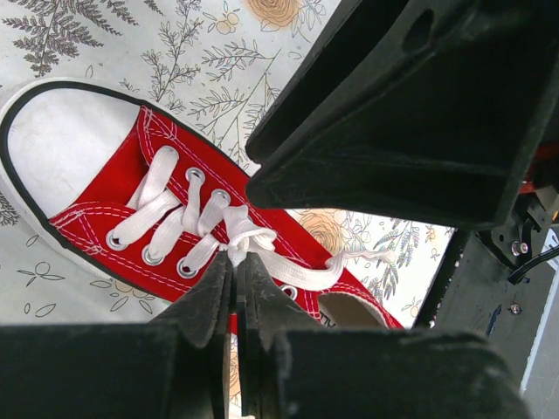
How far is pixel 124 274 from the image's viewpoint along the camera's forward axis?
0.16m

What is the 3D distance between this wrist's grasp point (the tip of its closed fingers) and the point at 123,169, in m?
0.07

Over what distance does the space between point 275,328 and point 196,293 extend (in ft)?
0.09

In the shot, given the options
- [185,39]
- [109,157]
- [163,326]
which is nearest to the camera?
[163,326]

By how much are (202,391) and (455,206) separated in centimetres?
9.4

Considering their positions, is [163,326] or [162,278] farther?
[162,278]

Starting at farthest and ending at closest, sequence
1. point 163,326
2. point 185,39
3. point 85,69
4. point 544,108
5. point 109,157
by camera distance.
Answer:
point 185,39, point 85,69, point 109,157, point 544,108, point 163,326

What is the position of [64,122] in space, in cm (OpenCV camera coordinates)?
(-9.0, -3.6, 14.9)

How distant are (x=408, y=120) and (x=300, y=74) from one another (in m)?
0.04

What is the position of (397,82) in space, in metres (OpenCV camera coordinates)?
(0.026, -0.028, 0.086)

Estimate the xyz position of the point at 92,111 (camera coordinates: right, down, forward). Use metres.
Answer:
(-0.082, -0.043, 0.157)

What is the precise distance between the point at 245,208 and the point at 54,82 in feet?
0.33

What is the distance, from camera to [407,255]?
302 millimetres

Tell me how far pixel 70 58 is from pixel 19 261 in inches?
4.37

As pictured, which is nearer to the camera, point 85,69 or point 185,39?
point 85,69

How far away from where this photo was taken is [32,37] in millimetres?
186

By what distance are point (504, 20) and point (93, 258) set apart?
0.530ft

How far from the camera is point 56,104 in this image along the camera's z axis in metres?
0.15

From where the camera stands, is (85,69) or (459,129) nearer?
(459,129)

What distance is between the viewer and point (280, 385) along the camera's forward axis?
0.03m

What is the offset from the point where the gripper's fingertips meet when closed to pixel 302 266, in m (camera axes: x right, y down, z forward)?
(0.027, 0.007, 0.034)

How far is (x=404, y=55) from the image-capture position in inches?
3.21

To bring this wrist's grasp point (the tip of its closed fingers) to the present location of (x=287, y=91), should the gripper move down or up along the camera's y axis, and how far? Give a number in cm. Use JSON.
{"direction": "up", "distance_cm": 6.1}

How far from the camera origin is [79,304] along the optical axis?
184 millimetres

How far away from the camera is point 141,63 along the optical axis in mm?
213

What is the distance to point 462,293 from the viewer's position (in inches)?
12.75

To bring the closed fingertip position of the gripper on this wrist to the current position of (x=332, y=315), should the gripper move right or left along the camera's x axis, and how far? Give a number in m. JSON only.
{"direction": "right", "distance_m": 0.042}
